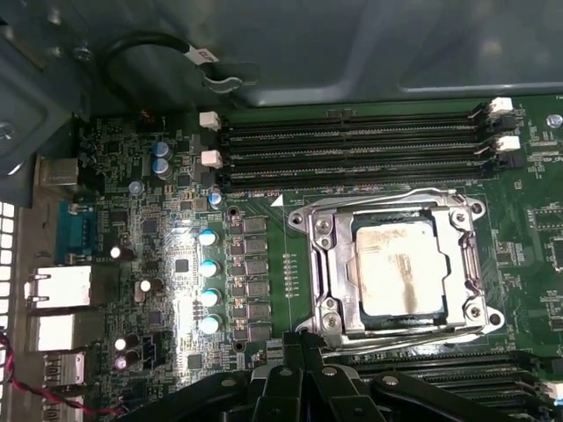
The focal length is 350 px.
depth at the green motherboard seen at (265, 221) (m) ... 0.18
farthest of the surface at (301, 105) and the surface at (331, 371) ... surface at (301, 105)
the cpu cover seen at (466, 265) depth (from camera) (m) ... 0.17
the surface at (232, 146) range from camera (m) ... 0.18
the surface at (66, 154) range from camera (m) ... 0.17
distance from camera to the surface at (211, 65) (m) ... 0.16
